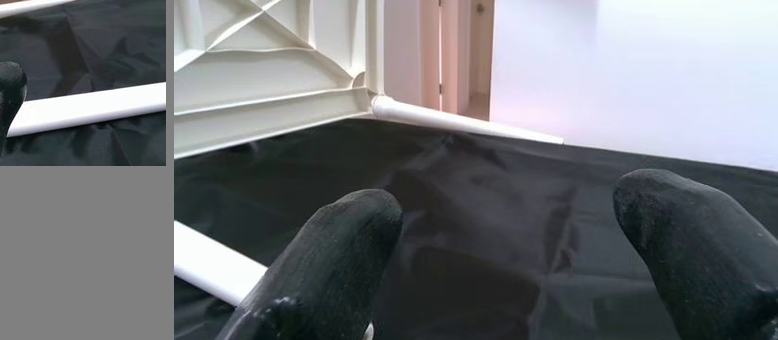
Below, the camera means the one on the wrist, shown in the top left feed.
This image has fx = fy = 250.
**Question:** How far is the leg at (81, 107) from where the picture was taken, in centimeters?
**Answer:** approximately 25 centimeters

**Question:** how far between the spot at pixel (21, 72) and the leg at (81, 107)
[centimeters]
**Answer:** approximately 16 centimeters

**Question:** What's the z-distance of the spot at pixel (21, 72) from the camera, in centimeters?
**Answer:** approximately 9 centimeters

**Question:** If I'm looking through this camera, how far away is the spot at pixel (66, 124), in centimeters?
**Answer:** approximately 25 centimeters

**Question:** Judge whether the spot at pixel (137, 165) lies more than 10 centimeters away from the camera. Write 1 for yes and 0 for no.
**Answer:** 1

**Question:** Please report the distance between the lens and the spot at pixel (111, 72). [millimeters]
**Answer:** approximately 344 millimeters

